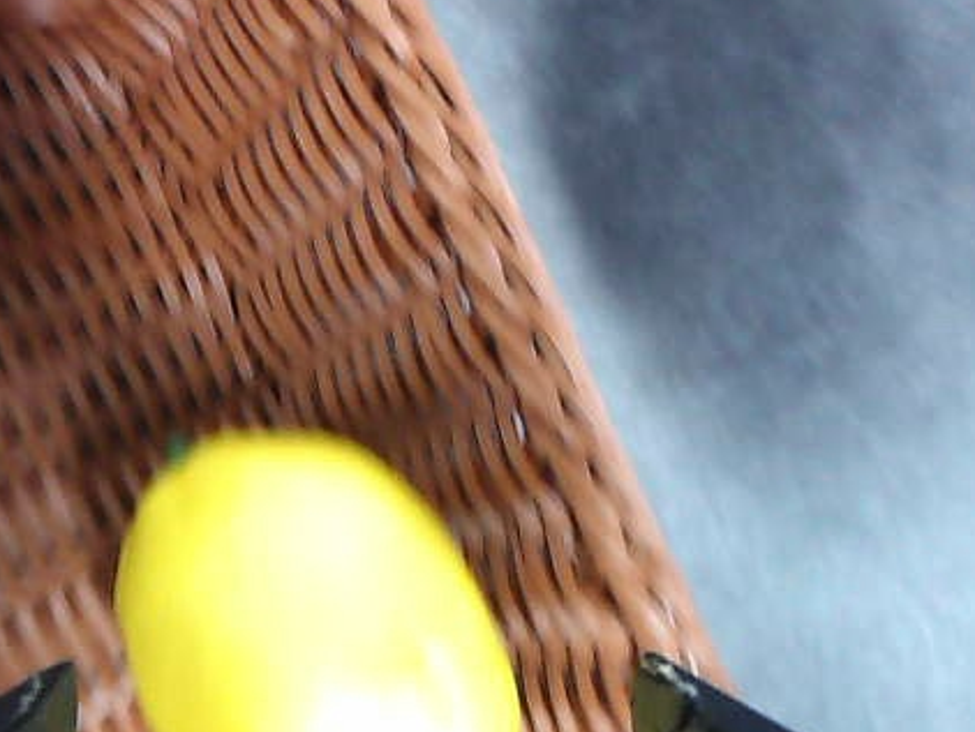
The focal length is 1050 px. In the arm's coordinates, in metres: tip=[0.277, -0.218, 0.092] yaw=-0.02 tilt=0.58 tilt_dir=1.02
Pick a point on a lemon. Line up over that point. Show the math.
Lemon: pixel (322, 661)
Spot straight below the gripper: (316, 684)
Gap right in the image: about 0.001 m
Gap up in the image: about 0.003 m
Image right, in the arm's axes = (cos(yaw), sin(yaw)) = (cos(-0.02), sin(-0.02)) = (1.000, -0.020)
Image up, in the arm's axes = (-sin(yaw), cos(yaw)) = (0.020, 1.000)
Move = gap right * image right + gap up * image up = 0.001 * (1.000, -0.020) + 0.003 * (0.020, 1.000) = (0.001, 0.003) m
Target = tip + move = (0.277, -0.218) + (0.001, 0.003) = (0.278, -0.215) m
Length of the move = sqrt(0.001^2 + 0.003^2) = 0.003 m
Already lined up (within 0.02 m)? 0.003 < 0.02, so yes
